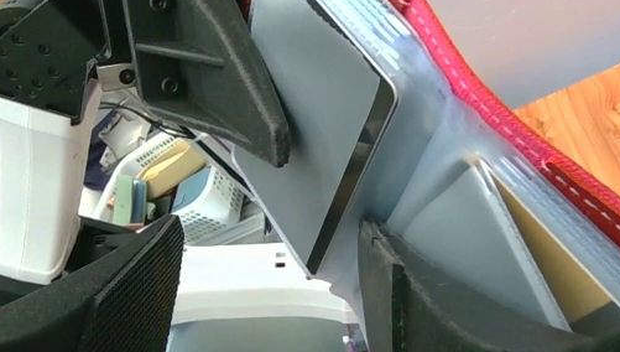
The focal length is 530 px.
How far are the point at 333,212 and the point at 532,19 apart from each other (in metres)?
0.552

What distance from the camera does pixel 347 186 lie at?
13.9 cm

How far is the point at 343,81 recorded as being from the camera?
4.84 inches

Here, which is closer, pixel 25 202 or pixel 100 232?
pixel 25 202

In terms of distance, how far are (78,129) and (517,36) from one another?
510 millimetres

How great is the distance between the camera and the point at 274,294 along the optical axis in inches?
16.84

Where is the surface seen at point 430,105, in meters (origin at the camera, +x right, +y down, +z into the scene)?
(0.025, -0.015, 0.112)

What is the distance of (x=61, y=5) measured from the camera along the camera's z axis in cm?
25.0

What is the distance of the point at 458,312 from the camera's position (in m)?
0.082

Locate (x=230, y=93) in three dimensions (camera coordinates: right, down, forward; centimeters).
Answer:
(-2.4, -2.5, 15.7)

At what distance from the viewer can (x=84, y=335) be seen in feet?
0.254

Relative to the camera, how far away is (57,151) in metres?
0.320

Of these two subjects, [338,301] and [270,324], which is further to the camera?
[270,324]

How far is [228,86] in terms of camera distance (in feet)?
0.512

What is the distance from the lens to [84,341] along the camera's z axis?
0.253ft

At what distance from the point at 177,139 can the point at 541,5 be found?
678 millimetres

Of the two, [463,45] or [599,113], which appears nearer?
[599,113]

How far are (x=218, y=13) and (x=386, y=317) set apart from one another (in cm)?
9.5

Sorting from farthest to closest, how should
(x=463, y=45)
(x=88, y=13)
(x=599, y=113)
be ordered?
(x=463, y=45) → (x=599, y=113) → (x=88, y=13)

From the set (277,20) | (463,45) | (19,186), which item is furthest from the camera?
(463,45)

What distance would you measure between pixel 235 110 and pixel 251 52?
0.065 feet

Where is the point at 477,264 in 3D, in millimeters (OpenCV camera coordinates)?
(35, 19, 114)

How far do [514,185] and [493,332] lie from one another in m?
0.038
